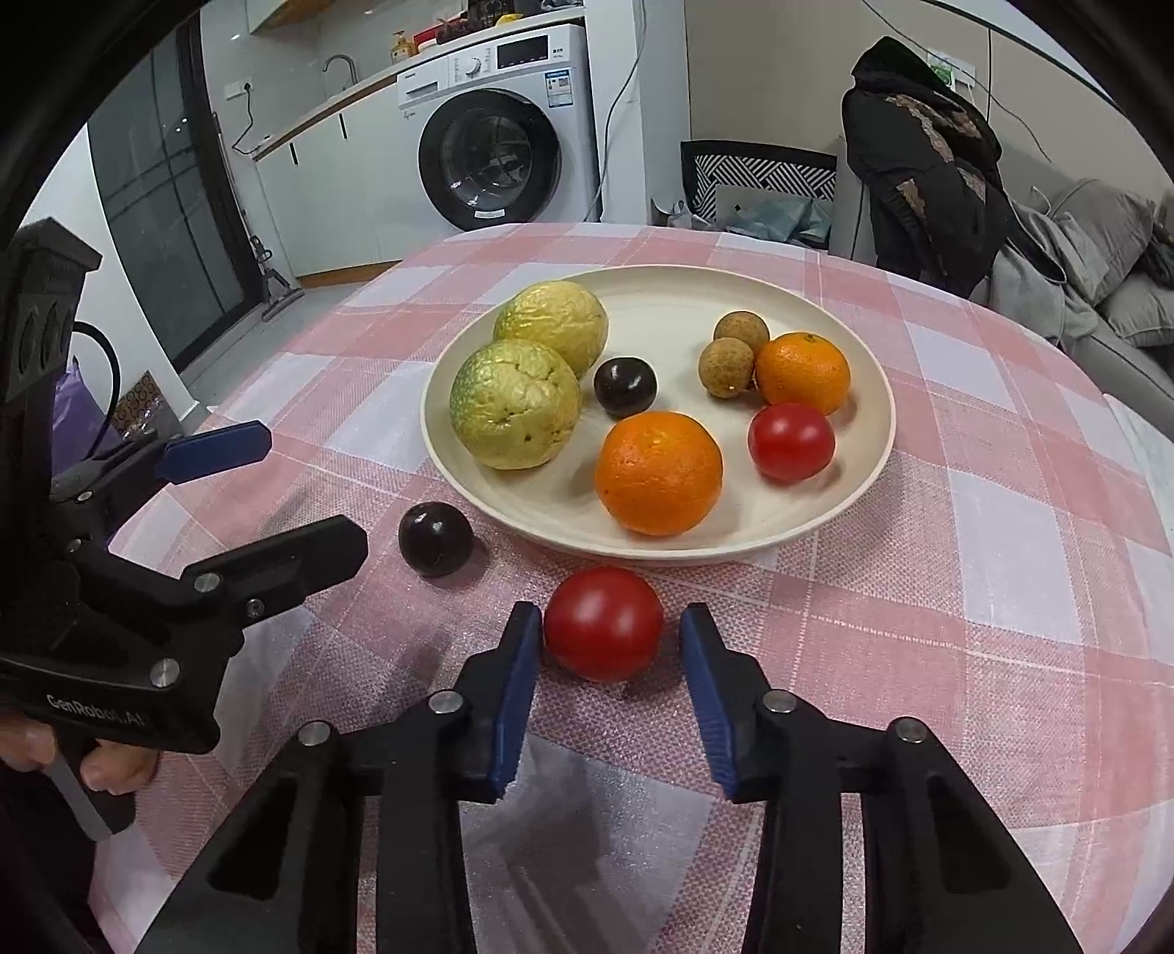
Quick check: width of the red tomato seen at (605,617)? Answer in a sentence.
To fit around the red tomato seen at (605,617), the fingers should spread 3.0 cm.

What's the distance from my viewpoint to the washing machine seen at (536,157)? Answer in a sentence.
The picture puts the washing machine seen at (536,157) at a depth of 88.6 cm.

Given the cream plate seen at (662,310) and the red tomato seen at (605,617), return the one closer to the camera. Answer in a sentence.
Looking at the cream plate seen at (662,310) and the red tomato seen at (605,617), what sits nearer the lens is the red tomato.

